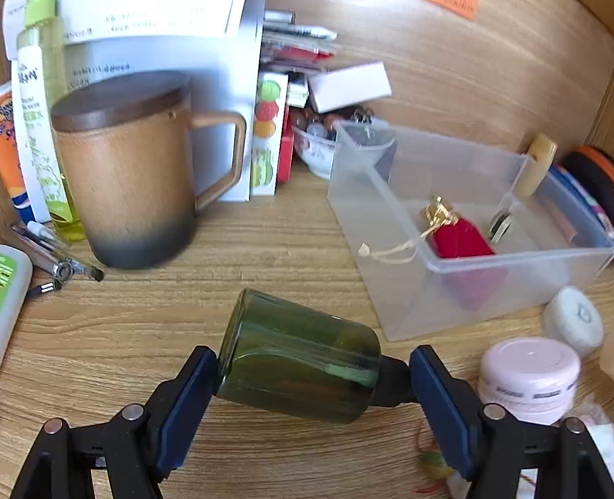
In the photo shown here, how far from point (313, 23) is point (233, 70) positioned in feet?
0.497

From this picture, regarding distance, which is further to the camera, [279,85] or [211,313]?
[279,85]

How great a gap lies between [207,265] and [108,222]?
0.245ft

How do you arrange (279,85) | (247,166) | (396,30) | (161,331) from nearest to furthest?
(161,331), (279,85), (247,166), (396,30)

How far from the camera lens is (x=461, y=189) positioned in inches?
11.93

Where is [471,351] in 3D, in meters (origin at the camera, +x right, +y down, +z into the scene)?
(0.112, 0.068, 0.177)

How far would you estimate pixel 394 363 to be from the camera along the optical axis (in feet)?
0.372

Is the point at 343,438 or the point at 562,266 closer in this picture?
the point at 343,438

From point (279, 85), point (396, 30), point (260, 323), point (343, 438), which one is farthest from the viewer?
point (396, 30)

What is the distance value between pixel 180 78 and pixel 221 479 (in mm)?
213

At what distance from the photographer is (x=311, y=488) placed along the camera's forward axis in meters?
0.109

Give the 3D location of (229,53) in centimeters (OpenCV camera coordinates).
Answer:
(-5.2, -13.1, 16.9)

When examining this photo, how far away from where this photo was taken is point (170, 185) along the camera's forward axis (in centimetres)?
16.5

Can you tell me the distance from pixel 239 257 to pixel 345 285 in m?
0.077

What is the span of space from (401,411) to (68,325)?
0.208 meters

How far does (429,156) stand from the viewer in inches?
10.50

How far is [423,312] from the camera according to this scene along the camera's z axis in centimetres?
15.7

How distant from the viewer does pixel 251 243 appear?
223 mm

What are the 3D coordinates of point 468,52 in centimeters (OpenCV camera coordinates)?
(19.5, -24.8, 28.1)

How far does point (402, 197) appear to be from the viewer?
11.78 inches

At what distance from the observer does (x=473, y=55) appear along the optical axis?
28.3 centimetres

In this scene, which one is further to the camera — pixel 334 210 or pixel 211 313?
pixel 334 210

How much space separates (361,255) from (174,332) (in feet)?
0.435
